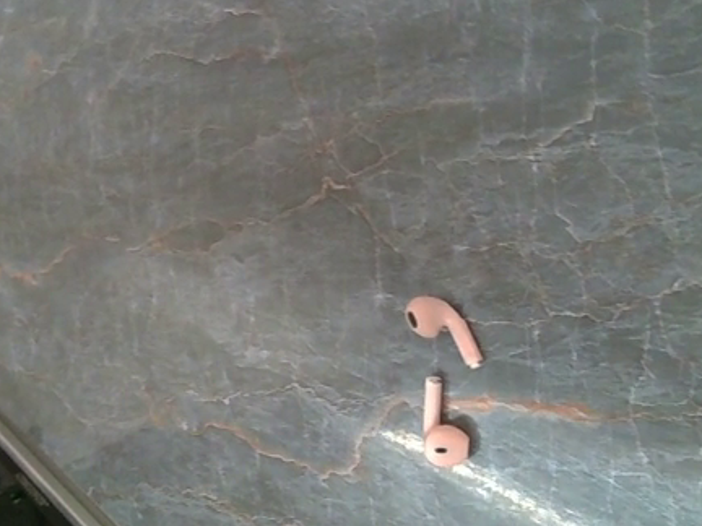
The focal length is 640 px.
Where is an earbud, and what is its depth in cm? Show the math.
Position in the image: (428, 314)
Edges: (410, 304), (478, 348)
Size in pixels = √((478 − 410)² + (348 − 304)²) = 81 px
True size ≈ 2.9 cm
Depth = focal length × true size ÷ size in pixels = 640 × 2.9 ÷ 81 = 22.9 cm
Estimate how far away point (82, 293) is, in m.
0.412
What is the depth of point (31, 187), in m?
0.446
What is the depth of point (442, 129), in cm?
22.8
